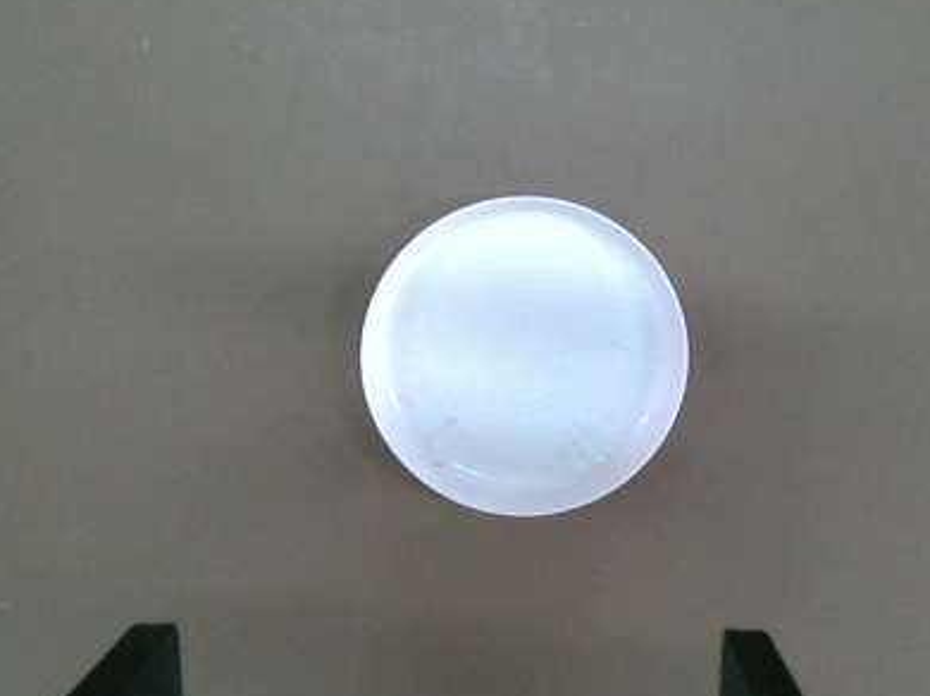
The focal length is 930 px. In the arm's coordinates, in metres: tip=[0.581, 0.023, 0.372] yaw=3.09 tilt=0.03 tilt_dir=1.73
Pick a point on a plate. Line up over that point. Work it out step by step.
Plate: pixel (523, 334)
Going straight down, the gripper lands at: (491, 326)
Gap right in the image ≈ 0.018 m
Gap up in the image ≈ -0.005 m
Image right, in the arm's axes = (cos(yaw), sin(yaw)) = (cos(3.09), sin(3.09)) = (-0.999, 0.052)
Image up, in the arm's axes = (-sin(yaw), cos(yaw)) = (-0.052, -0.999)
Move = gap right × image right + gap up × image up = 0.018 × (-0.999, 0.052) + (-0.005) × (-0.052, -0.999) = (-0.018, 0.006) m
Goal = tip + move = (0.581, 0.023) + (-0.018, 0.006) = (0.563, 0.029) m
Length of the move = √((-0.018)² + 0.006²) = 0.019 m
Already lined up (within 0.02 m)? 0.019 < 0.02, so yes
